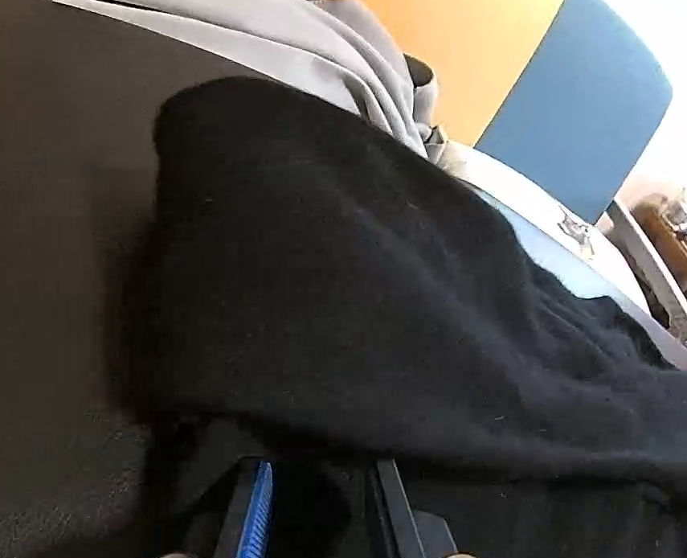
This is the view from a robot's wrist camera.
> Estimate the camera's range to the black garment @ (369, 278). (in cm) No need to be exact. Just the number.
16
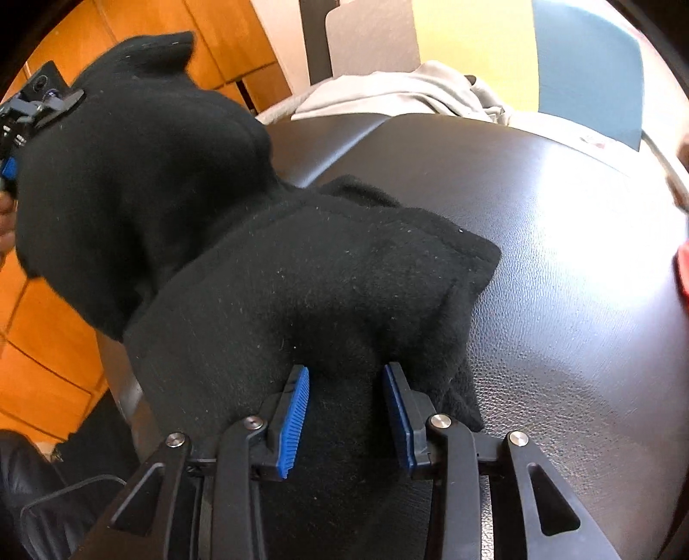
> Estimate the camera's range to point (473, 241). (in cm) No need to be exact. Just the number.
16
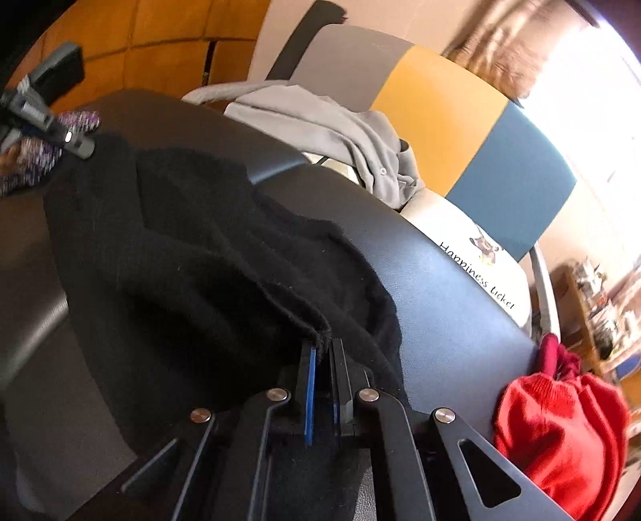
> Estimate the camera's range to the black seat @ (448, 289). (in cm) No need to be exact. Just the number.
31
